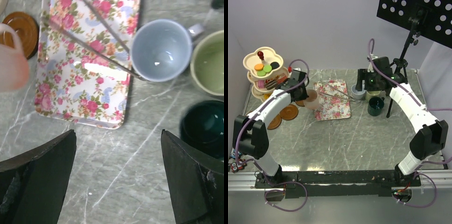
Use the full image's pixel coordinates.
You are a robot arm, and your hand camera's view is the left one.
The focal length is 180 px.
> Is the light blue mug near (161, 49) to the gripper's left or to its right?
Right.
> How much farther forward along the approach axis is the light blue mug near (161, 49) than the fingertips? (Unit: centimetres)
20.9 cm.
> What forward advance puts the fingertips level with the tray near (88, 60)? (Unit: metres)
0.245 m.
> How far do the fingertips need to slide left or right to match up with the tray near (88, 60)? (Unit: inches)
Left: 2.8 in.
